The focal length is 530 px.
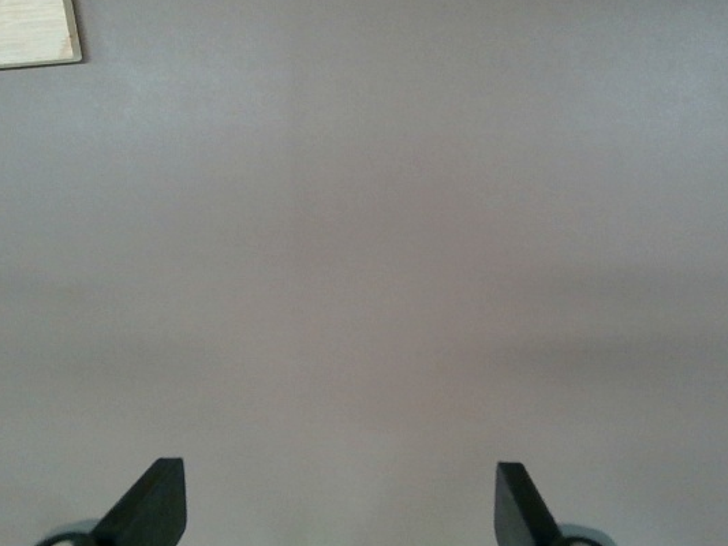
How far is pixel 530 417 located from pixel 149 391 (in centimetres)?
47.0

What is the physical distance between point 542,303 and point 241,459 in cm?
42.1

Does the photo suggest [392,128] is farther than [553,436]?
No

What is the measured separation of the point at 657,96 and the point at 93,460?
31.40 inches

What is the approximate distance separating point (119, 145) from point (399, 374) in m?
0.411

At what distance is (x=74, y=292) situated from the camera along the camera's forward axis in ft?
2.072

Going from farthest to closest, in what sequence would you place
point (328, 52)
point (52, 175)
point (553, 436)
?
point (553, 436) → point (52, 175) → point (328, 52)

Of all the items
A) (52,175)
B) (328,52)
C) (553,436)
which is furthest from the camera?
(553,436)

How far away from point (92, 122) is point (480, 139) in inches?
16.69

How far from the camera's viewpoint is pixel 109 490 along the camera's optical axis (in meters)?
0.691

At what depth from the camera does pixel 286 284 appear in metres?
0.617

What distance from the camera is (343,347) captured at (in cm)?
63.0

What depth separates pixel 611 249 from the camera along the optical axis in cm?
58.8

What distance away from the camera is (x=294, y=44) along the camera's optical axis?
55.7 centimetres

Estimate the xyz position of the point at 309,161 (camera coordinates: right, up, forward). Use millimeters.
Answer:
(-60, 122, 583)

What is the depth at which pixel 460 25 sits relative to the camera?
0.544 m

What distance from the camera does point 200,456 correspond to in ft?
2.210

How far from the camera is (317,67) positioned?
0.561m

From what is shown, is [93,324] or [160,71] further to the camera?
[93,324]

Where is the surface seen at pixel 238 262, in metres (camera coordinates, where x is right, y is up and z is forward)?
(-0.144, 0.012, 0.613)

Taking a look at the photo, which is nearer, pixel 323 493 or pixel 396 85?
pixel 396 85

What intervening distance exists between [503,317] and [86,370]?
0.509 meters

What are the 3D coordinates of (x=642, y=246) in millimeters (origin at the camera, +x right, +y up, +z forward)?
(315, 30, 586)
